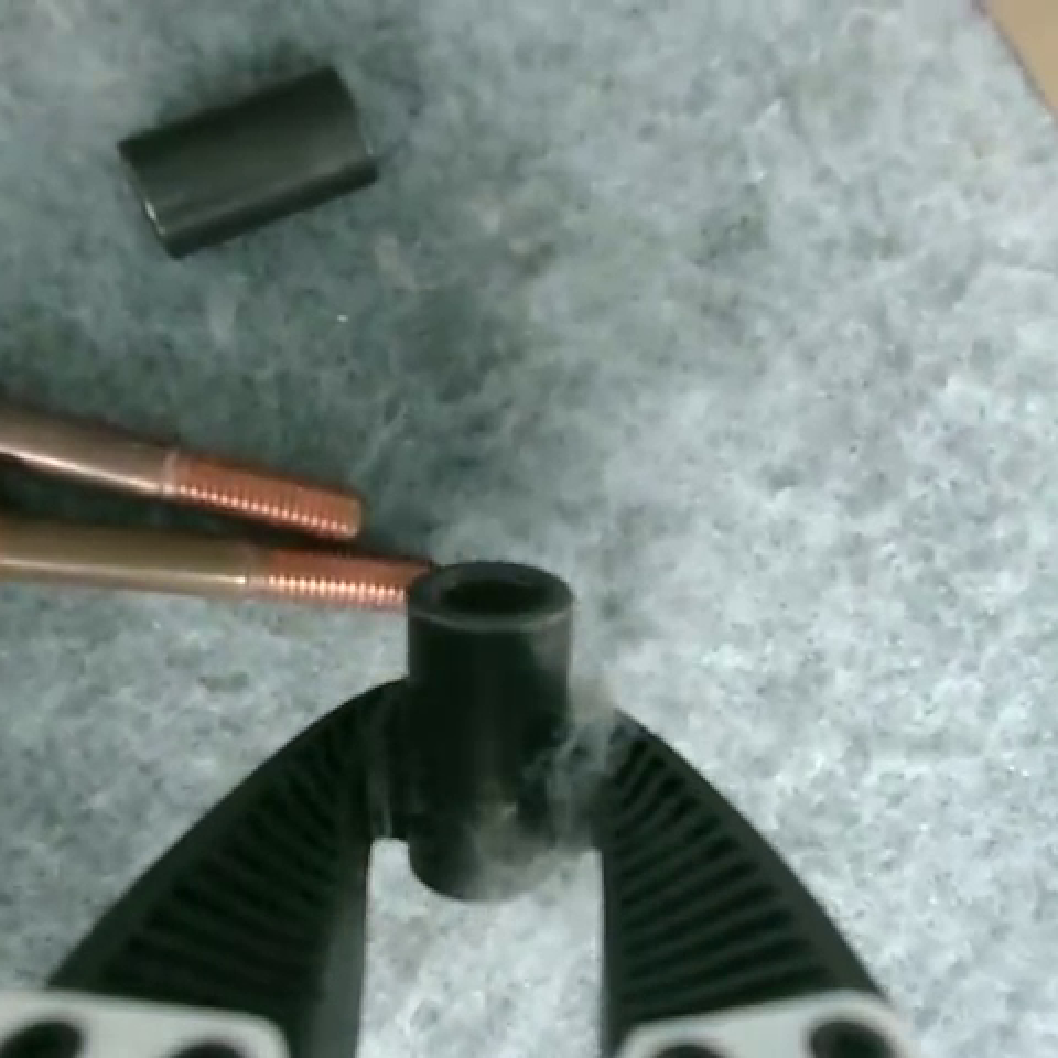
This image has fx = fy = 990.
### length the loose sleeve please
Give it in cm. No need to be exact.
Roughly 3 cm.

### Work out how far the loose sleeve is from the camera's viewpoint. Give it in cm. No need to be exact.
Roughly 14 cm.

